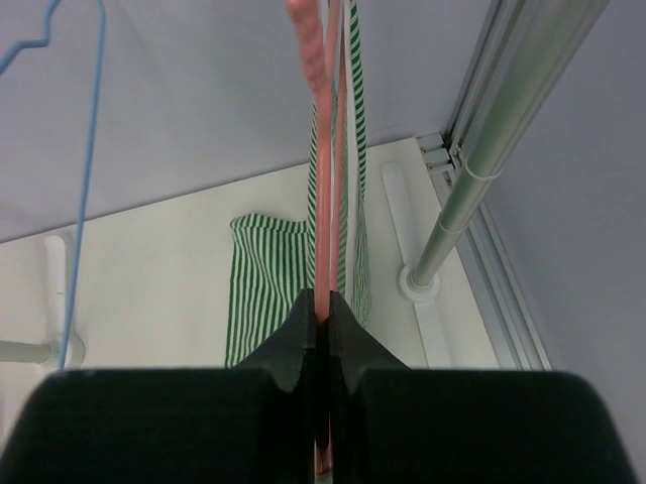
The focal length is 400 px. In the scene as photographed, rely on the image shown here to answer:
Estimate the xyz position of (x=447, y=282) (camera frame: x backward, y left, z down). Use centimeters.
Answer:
(-55.8, -17.0, 5.2)

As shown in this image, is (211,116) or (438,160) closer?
(211,116)

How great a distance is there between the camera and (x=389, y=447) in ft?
0.10

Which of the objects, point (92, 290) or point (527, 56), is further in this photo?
point (92, 290)

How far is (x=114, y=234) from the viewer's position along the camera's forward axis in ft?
2.03

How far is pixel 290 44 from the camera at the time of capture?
0.41 metres

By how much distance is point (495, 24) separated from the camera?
43.6 cm

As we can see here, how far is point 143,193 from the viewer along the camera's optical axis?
0.60 meters

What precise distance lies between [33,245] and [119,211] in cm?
14.5

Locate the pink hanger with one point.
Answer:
[323,151]

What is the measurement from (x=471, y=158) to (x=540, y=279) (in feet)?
1.24

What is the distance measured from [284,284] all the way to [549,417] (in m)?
0.53

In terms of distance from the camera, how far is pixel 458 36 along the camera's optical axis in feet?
1.50

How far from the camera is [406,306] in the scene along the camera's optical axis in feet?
1.81

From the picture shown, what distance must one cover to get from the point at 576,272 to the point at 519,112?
1.112 feet

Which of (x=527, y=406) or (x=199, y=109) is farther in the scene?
(x=199, y=109)

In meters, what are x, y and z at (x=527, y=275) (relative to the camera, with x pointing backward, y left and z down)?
(-0.560, -0.285, 0.042)

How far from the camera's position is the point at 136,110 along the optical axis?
43.8cm
